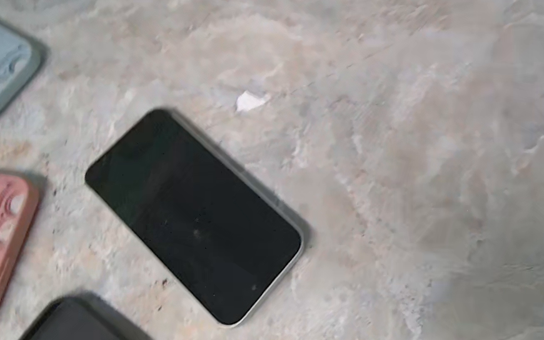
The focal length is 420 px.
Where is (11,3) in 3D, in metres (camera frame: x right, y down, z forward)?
(-0.203, -0.125, 0.385)

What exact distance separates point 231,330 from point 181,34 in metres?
0.214

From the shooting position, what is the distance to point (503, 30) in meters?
0.305

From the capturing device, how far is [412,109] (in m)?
0.295

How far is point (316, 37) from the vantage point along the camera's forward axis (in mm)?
330

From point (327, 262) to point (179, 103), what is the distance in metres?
0.156

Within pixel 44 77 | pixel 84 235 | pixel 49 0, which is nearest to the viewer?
pixel 84 235

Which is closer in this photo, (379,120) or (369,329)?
(369,329)

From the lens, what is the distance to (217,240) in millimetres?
281

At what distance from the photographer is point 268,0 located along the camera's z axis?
349mm

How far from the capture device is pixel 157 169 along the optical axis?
12.13 inches

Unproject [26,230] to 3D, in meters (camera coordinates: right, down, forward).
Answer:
(-0.154, 0.037, 0.307)

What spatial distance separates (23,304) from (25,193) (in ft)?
0.225

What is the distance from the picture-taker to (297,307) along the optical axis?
263mm

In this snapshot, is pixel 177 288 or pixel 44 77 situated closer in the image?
pixel 177 288

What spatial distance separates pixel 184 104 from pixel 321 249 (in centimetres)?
14.3

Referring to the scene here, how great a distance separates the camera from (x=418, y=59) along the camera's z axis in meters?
0.308

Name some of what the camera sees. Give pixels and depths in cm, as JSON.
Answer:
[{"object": "small white scrap", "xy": [251, 100], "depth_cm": 31.9}]
